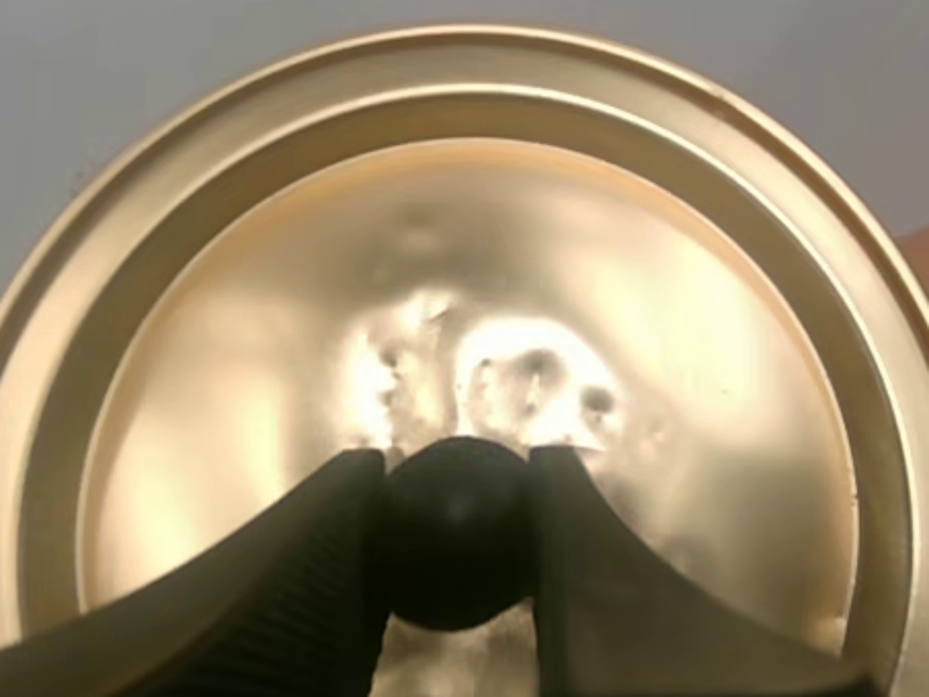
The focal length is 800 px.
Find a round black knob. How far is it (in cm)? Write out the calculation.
Position in the image: (450, 538)
Opposite edges: (446, 440), (453, 628)
Span in the image = sqrt((453 - 446)^2 + (628 - 440)^2) = 188 px
True span: about 2.7 cm
Depth = focal length * true span / span in the image = 800 * 2.7 / 188 = 11.5 cm
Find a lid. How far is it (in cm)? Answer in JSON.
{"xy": [519, 238], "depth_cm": 14.7}
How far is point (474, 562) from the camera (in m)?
0.113
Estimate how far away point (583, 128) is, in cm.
14.5
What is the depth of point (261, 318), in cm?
14.3
